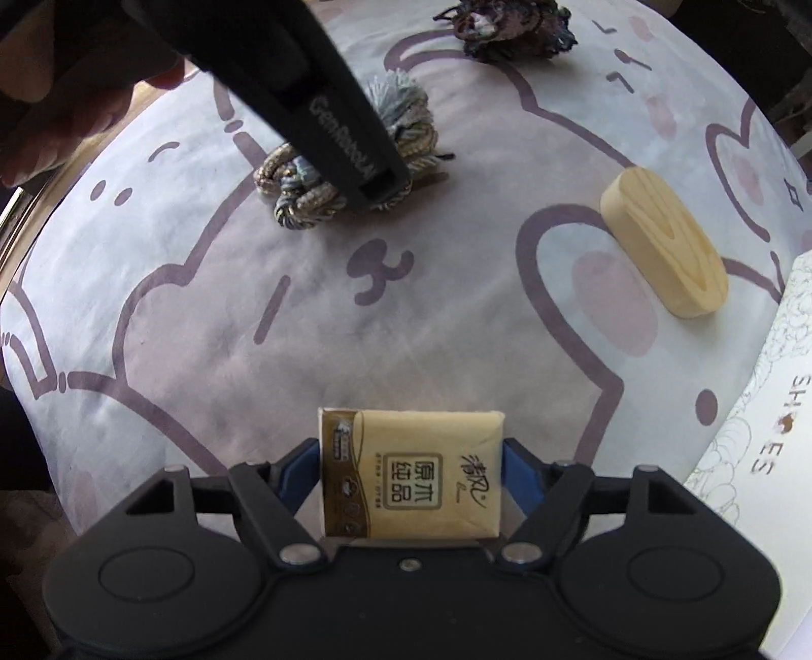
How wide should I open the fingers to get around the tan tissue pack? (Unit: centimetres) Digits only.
6.0
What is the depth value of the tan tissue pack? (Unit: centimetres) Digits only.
11.8
